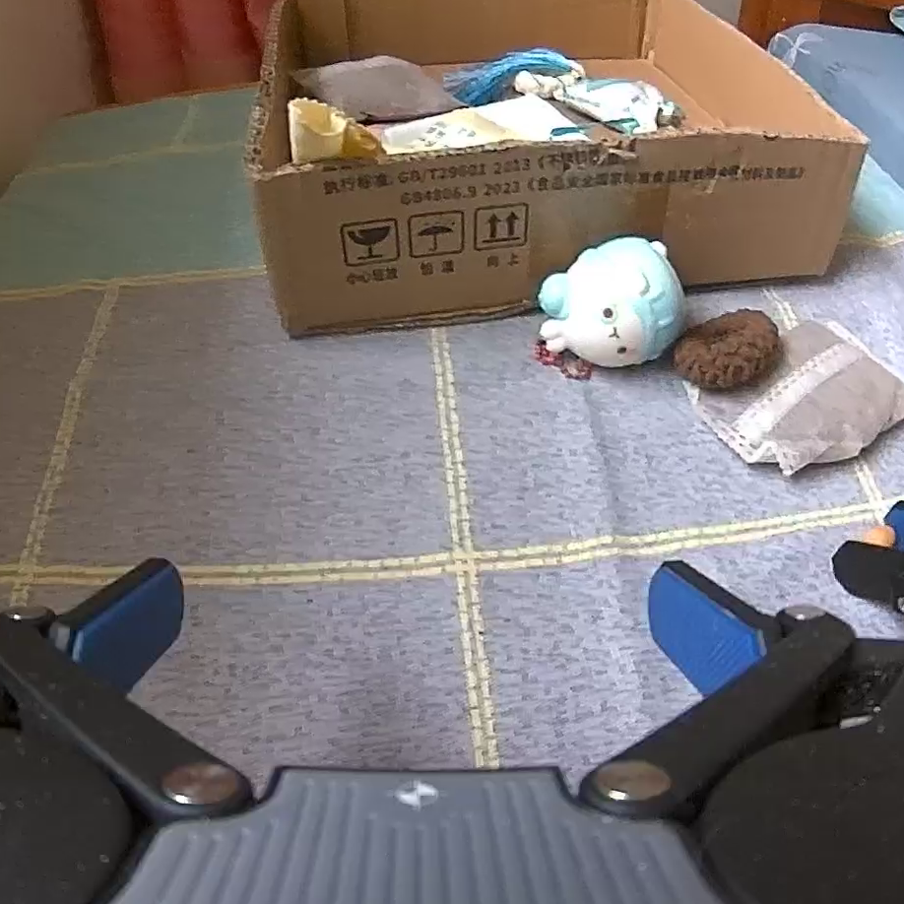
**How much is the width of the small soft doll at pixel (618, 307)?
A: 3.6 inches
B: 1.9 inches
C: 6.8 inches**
B

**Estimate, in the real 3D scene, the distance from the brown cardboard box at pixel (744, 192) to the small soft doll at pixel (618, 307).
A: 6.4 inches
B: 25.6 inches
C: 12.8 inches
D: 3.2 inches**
D

